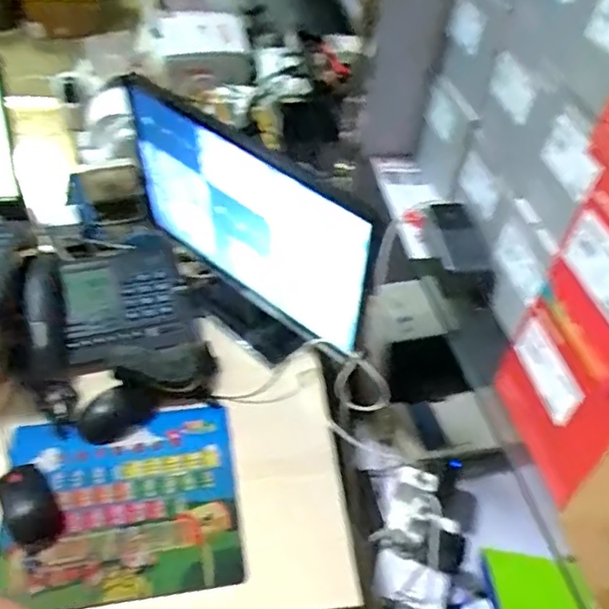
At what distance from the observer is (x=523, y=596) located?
77.6 cm

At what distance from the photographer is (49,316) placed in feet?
2.87

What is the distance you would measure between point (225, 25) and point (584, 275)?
1.73 m

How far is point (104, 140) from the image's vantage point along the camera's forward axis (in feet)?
3.83

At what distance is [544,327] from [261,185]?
449 millimetres

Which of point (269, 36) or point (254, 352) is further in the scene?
point (269, 36)

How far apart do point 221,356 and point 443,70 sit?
519 millimetres

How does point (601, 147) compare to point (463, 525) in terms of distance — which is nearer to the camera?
point (601, 147)

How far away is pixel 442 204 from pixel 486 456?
1.446ft

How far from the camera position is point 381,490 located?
93.0cm

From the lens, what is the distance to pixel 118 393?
32.53 inches

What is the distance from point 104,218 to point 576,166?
2.627 feet

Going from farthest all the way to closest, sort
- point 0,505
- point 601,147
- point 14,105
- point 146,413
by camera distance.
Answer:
point 14,105 > point 146,413 > point 0,505 > point 601,147

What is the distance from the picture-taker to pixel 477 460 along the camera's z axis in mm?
979

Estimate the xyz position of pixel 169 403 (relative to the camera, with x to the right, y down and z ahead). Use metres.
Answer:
(-0.188, 0.138, 0.838)

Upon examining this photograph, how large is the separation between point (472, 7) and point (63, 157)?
0.78m

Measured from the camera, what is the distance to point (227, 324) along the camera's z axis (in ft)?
3.22

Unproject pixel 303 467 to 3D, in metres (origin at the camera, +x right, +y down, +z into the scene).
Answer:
(-0.002, 0.217, 0.803)

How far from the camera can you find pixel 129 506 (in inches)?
28.98

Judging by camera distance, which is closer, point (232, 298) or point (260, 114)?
point (232, 298)

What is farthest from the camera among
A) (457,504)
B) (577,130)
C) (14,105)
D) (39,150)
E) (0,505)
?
(14,105)

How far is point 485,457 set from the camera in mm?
978

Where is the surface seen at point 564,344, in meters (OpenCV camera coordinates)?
(0.223, 0.035, 0.518)
